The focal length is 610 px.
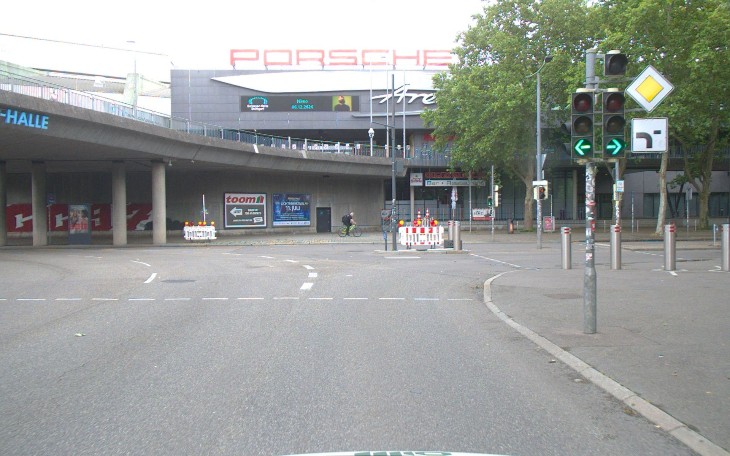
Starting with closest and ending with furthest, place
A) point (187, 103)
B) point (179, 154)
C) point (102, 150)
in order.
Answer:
point (102, 150) → point (179, 154) → point (187, 103)

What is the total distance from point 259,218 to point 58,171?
1516 centimetres

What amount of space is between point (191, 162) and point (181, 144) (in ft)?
8.13

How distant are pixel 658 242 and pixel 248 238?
27.2m

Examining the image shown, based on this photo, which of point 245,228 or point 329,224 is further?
point 329,224

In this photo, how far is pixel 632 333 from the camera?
8063mm

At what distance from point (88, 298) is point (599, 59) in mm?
10113

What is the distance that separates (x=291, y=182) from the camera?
171ft

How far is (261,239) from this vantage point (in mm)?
45077

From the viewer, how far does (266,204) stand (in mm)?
50672

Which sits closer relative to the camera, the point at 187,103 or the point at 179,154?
the point at 179,154

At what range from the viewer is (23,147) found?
3288 centimetres

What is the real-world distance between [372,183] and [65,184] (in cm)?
2583

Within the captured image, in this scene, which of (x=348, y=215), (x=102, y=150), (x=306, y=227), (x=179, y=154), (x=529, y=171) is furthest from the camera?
(x=306, y=227)

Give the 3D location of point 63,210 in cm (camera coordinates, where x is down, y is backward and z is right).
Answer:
(-101, -4772, -2392)

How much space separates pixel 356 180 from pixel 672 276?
139ft

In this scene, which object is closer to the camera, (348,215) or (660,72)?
(660,72)

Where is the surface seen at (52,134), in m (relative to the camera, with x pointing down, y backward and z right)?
(-4.11, -29.58, -15.35)

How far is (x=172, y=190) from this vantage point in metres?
48.2

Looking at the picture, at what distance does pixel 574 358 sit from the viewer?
686 cm

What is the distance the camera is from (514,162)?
54.9 meters

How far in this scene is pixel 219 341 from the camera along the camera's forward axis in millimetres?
7817

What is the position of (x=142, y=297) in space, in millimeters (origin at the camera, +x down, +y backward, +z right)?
(1399, -12349, -4600)
